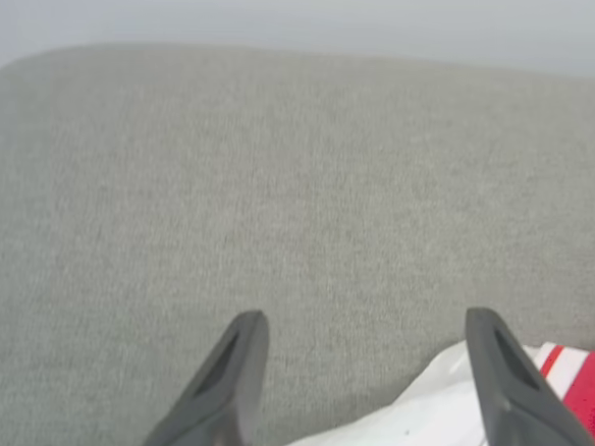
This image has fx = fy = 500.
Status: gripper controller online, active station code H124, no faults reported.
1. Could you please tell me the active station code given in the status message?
H124
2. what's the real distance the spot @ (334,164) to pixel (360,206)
My estimate is 3.7 cm.
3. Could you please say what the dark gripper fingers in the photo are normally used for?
They are normally used for grasping and holding objects.
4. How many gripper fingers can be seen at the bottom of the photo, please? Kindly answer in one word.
Two
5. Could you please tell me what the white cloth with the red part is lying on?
A grey, fabric-like surface
